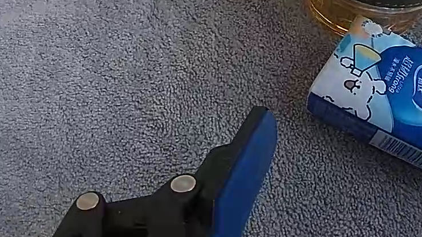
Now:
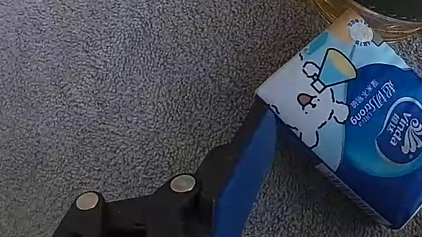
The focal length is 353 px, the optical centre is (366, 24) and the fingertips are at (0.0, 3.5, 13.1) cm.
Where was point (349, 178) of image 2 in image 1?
[403, 134]
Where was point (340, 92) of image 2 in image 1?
[374, 72]
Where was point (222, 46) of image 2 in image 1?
[261, 75]
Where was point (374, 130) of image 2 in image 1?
[409, 93]
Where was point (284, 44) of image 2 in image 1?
[311, 61]
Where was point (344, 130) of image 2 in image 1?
[387, 99]
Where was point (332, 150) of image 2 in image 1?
[384, 116]
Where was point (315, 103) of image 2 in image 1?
[358, 85]
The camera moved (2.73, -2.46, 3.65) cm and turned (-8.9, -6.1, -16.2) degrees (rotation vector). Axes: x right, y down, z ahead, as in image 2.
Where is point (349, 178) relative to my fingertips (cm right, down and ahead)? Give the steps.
In image 1: (403, 134)
Lens distortion: large, but it has little effect on this depth
Without the rotation = (403, 134) rotated by (8.9, 6.1, 16.2) degrees = (415, 89)
Disparity in y = 89 - 178 = -89 px
Pixels from centre = 89 - 24 = 65 px
Depth = (focal length * move down - pixels from centre * move ahead) / disparity = (353 * (-2.46) - 65 * 3.65) / (-89) = (-868.38 - 237.25) / (-89) = -1105.63 / (-89) = 12.4 cm
Right of the camera: about -0.7 cm
Down from the camera: about 5.8 cm
Offset = (right, down, depth) - fingertips = (-0.7, 5.8, 12.4) - (0.0, 3.5, 13.1) = (-0.7, 2.3, -0.7) cm
Between the fingers? no
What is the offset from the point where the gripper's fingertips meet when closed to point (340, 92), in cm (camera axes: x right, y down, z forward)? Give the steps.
In image 1: (374, 72)
Lens distortion: small
Without the rotation = (374, 72) rotated by (8.9, 6.1, 16.2) degrees = (405, 23)
Disparity in y = 23 - 92 = -69 px
Pixels from centre = 23 - 24 = -1 px
Depth = (focal length * move down - pixels from centre * move ahead) / disparity = (353 * (-2.46) - (-1) * 3.65) / (-69) = (-868.38 - (-3.65)) / (-69) = -864.73 / (-69) = 12.5 cm
Right of the camera = (x - centre x) * depth / focal length = (340 - 366) * 12.5 / 353 = -0.9 cm
Down from the camera = (y - centre y) * depth / focal length = (92 - 24) * 12.5 / 353 = 2.4 cm
Offset = (right, down, depth) - fingertips = (-0.9, 2.4, 12.5) - (0.0, 3.5, 13.1) = (-0.9, -1.1, -0.6) cm
Between the fingers? maybe
